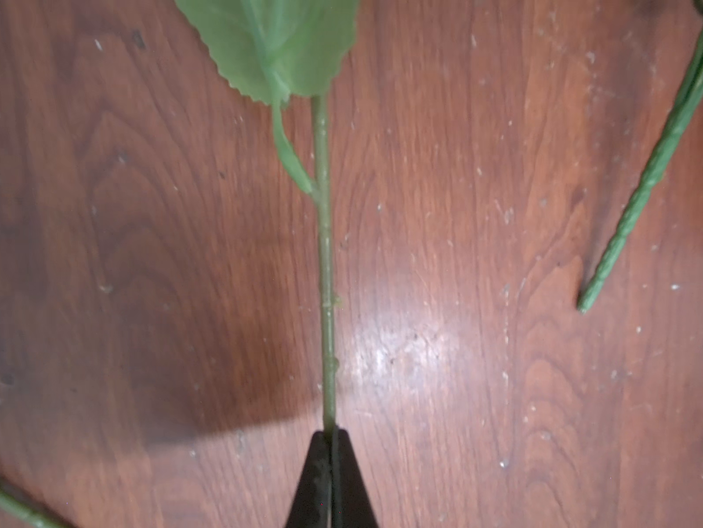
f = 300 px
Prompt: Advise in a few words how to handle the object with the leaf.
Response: Gently, without bending the stem.

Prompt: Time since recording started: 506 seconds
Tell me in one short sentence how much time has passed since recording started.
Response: 506 seconds have passed since recording started.

Prompt: What's the distance to pixel (410,496) from the camera position (inches)? Number only.
Response: 5.4

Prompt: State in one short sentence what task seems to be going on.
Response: The gripper seems to be picking up or placing a leafy green stem on a wooden surface.

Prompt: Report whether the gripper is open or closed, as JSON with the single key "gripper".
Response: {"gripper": "closed"}

